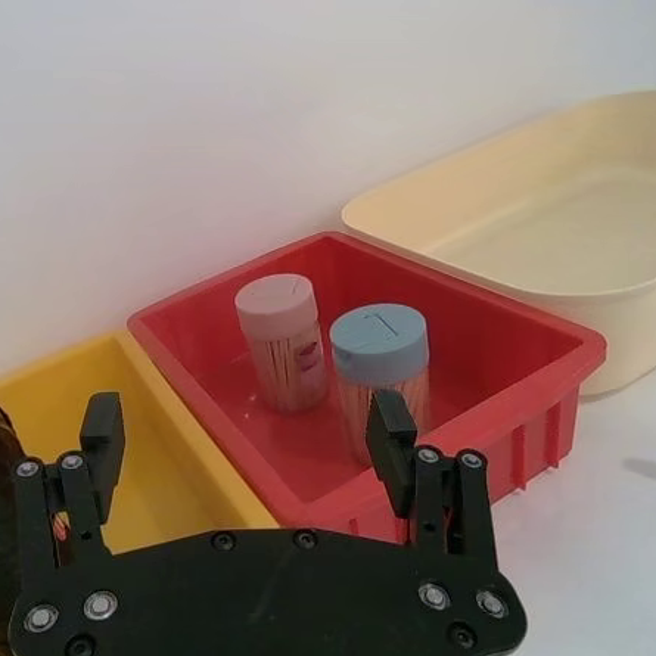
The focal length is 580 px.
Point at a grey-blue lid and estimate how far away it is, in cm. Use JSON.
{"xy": [378, 339], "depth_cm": 28.6}
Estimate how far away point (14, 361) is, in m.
0.412
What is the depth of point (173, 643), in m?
0.098
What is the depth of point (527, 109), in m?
0.549
